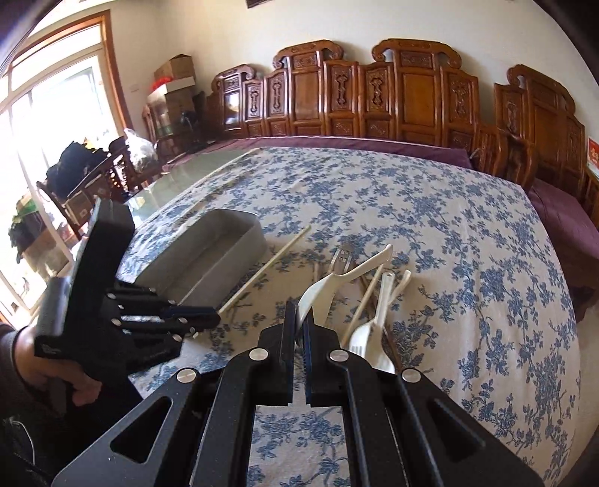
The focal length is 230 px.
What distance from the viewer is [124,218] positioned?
101 mm

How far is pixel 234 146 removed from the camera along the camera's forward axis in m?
1.461

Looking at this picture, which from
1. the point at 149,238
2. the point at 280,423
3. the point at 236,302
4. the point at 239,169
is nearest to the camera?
the point at 280,423

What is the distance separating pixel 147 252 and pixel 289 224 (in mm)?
319

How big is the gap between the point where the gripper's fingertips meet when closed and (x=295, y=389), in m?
0.121

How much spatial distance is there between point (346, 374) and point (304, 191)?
46.6cm

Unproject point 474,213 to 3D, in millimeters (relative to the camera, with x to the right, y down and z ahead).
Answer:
(355, -79, 359)

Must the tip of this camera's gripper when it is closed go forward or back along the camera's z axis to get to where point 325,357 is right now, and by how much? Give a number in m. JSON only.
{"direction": "back", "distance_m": 0.048}

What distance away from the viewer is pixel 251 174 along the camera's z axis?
0.642 metres

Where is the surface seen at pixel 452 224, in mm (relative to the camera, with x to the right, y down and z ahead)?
(276, -51, 346)

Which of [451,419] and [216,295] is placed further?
[216,295]

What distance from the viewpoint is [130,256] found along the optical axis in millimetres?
419

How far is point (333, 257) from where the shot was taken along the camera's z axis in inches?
13.09

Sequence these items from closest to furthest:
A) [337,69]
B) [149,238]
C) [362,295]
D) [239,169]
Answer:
[362,295] < [149,238] < [239,169] < [337,69]

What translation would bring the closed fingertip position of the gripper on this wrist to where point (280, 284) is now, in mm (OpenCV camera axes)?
(-25, 6, 180)

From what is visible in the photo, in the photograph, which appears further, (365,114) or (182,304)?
(365,114)

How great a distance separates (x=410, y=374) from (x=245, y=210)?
462 millimetres

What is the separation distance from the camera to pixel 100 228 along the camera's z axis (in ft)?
0.289

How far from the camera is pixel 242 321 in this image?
0.892 ft

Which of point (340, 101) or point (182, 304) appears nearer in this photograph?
point (182, 304)

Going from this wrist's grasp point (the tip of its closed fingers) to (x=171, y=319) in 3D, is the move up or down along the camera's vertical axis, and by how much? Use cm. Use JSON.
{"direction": "down", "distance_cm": 2.2}

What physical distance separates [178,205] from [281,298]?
460mm

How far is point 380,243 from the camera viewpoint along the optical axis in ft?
1.118

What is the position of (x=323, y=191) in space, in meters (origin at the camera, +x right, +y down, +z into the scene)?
(0.056, -0.134, 0.491)

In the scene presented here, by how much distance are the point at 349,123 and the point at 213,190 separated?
101.3 centimetres

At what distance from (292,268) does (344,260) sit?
0.074 m

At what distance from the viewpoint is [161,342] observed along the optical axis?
13.9cm
